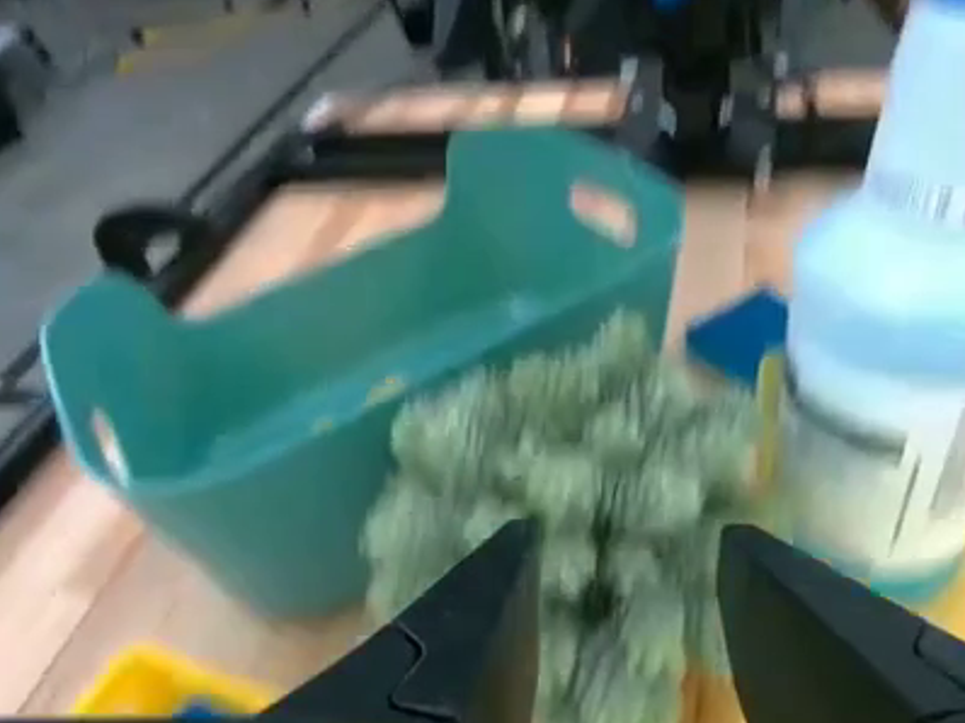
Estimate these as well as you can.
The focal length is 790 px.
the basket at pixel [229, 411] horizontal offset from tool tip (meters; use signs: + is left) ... 0.204
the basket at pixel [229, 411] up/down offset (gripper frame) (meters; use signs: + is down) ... 0.093
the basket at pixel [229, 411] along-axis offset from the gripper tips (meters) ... 0.327
